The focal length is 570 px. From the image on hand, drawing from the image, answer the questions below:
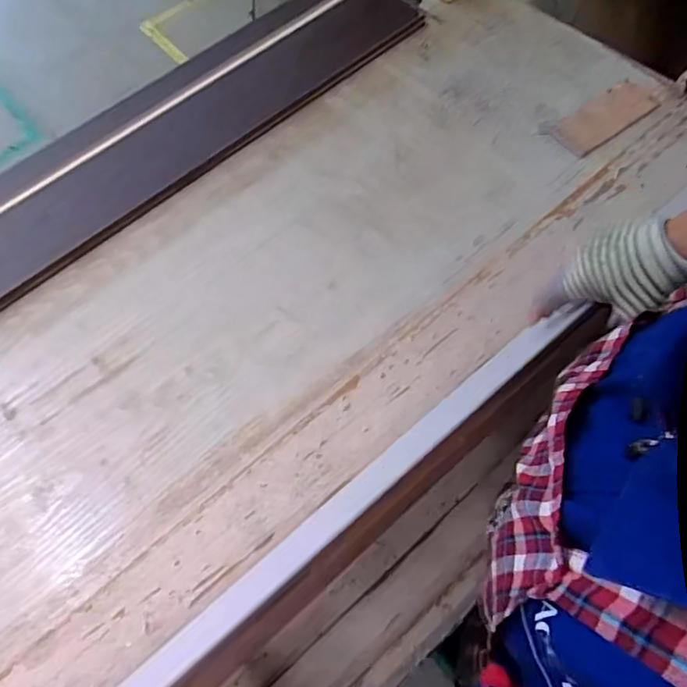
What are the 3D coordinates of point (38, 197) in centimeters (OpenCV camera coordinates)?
(-48.3, -23.2, 90.4)

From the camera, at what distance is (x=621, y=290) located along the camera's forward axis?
18.44 inches

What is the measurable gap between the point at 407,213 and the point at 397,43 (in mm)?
444

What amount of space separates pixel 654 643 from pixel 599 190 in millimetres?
758

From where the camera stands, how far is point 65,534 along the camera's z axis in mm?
657

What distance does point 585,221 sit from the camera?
814 millimetres

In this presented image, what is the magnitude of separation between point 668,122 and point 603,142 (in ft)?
0.37

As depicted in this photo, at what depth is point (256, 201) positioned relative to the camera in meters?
0.88

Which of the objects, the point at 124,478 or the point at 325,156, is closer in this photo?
the point at 124,478

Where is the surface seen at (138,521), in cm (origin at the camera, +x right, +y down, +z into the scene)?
(-23.6, 20.5, 65.6)

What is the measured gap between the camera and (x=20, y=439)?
716mm

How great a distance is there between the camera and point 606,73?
0.97 meters

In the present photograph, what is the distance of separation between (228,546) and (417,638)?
0.22m

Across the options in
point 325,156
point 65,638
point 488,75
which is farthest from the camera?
point 488,75

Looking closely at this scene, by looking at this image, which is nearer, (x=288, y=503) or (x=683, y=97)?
(x=288, y=503)

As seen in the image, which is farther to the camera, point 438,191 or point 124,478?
point 438,191

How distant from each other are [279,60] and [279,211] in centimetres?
37.9

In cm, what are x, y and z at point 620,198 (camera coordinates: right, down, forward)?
(40.3, -21.1, 83.1)

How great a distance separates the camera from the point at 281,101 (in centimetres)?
107.4

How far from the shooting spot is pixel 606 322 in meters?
0.49

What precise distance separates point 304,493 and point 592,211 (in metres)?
0.57

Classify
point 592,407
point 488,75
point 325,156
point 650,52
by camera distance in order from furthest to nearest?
point 650,52 > point 488,75 > point 325,156 > point 592,407

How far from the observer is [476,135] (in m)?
0.94
